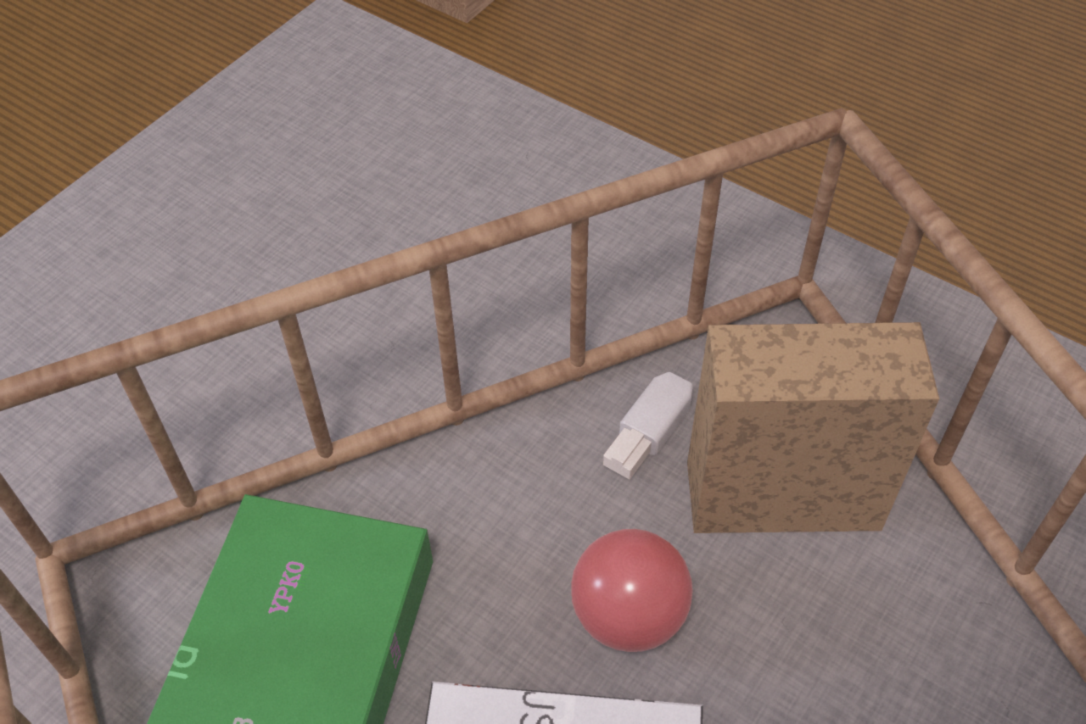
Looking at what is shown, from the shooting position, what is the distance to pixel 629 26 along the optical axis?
2000 millimetres

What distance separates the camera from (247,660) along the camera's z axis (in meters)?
0.376

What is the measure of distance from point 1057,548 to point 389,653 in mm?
236

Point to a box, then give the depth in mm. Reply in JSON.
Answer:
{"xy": [807, 426], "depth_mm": 374}

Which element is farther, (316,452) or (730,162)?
(316,452)

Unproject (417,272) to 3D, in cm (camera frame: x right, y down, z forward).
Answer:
(-4.0, -2.9, 38.2)

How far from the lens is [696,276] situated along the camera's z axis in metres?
0.453

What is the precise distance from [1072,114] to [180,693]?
71.73 inches

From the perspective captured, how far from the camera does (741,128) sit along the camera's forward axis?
1.847 meters

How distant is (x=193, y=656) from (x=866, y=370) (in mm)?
228

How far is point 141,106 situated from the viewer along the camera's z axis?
1895 mm

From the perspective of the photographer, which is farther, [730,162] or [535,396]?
[535,396]

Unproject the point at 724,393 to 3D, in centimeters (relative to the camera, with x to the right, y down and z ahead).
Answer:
(5.5, 1.0, 36.4)

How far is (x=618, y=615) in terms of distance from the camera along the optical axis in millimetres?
376

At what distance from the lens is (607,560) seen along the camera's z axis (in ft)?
1.251

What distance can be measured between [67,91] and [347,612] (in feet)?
5.780

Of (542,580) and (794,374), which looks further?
(542,580)

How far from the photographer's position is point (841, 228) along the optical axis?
1.719 metres
